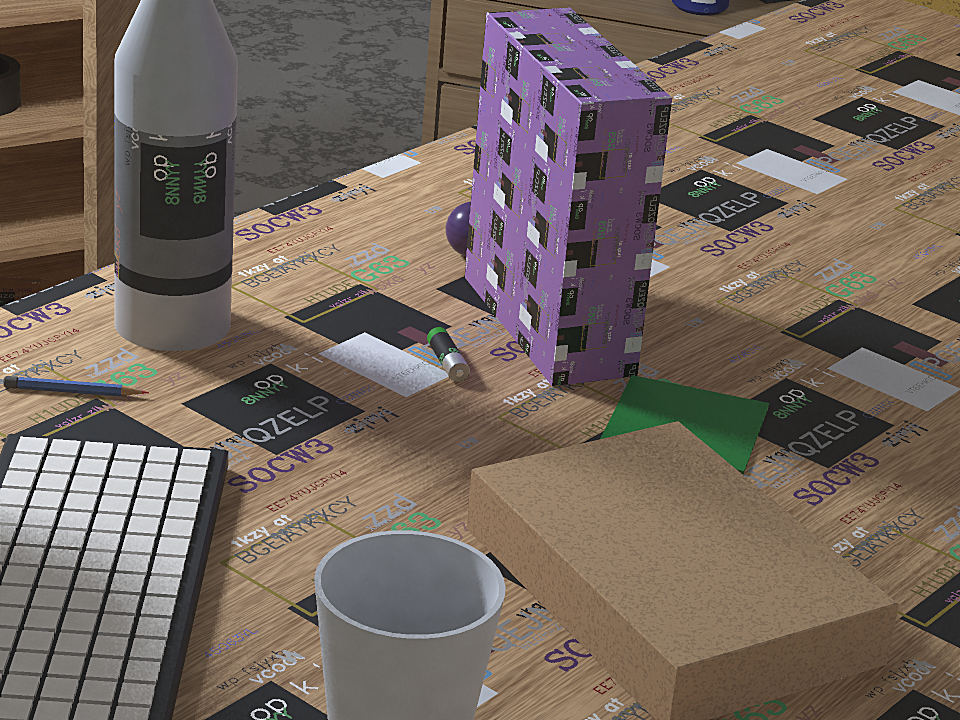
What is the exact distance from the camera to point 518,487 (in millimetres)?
1274

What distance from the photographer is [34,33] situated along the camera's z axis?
9.761 ft

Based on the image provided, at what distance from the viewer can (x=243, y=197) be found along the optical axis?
12.413ft

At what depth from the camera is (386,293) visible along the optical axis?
1.56 m

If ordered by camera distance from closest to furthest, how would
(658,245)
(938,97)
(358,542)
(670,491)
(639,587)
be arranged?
1. (358,542)
2. (639,587)
3. (670,491)
4. (658,245)
5. (938,97)

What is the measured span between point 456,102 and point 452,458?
1.65 m

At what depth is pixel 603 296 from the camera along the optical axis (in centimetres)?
144.4

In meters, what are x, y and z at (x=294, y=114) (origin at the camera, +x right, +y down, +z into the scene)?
(-0.336, -0.444, 4.114)

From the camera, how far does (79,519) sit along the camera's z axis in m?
1.25

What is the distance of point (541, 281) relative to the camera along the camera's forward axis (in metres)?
1.46

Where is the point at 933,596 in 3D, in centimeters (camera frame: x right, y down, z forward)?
(25.6, 13.3, 128.3)

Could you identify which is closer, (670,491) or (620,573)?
(620,573)

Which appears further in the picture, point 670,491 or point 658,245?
point 658,245

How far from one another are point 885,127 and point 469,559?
929mm

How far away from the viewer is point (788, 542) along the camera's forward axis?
1.25 metres

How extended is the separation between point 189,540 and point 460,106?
1.79 meters

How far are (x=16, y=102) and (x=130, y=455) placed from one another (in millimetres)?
1590
